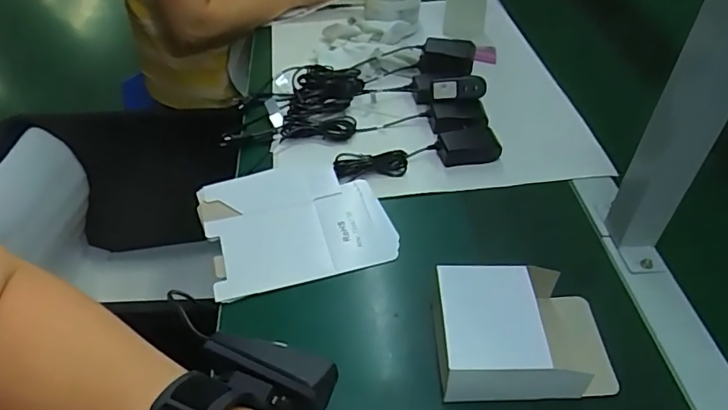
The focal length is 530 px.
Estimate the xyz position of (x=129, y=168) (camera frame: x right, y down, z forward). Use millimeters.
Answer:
(-401, -63, 903)

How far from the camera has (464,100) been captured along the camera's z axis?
2.274 feet

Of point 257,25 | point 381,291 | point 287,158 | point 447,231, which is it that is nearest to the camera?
point 381,291

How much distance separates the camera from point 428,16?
0.98m

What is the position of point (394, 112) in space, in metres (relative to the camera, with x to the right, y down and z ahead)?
(0.042, -0.128, 0.729)

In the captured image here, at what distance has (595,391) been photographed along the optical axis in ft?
1.46

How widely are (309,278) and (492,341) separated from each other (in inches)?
7.82

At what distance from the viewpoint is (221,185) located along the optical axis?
23.65 inches

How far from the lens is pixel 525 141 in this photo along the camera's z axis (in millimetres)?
1196

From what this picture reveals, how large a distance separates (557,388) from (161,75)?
2.871 feet

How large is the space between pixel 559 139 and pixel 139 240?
2.899 ft

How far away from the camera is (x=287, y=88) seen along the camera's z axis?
2.451ft

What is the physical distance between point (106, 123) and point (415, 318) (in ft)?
2.13

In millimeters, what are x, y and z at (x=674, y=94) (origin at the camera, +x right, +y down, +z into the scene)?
(279, -99, 474)

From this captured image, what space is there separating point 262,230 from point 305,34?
45.4cm

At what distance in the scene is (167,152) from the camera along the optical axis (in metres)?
0.86

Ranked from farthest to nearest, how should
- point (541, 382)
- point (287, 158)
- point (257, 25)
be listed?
point (257, 25)
point (287, 158)
point (541, 382)

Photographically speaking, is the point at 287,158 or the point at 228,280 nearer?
the point at 228,280

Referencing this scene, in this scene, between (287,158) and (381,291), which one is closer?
(381,291)

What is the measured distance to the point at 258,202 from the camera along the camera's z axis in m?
0.59

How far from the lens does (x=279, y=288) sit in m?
0.53

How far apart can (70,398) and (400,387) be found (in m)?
0.28

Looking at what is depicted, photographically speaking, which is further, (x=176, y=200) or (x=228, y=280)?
(x=176, y=200)
